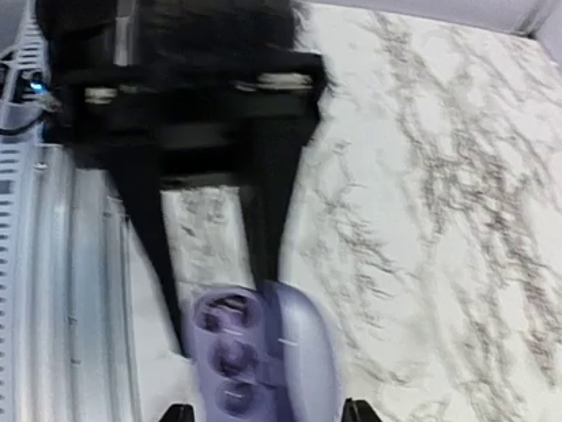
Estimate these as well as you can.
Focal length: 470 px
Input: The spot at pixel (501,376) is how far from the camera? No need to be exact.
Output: roughly 0.39m
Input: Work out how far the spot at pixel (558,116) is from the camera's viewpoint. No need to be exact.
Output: roughly 0.63m
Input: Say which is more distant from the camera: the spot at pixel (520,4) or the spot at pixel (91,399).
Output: the spot at pixel (520,4)
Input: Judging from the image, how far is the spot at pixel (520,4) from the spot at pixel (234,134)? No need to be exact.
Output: roughly 0.83m
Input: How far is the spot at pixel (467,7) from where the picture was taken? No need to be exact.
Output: roughly 0.74m
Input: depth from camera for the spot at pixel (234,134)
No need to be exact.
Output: roughly 0.16m
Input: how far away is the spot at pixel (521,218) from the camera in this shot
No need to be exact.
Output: roughly 0.50m
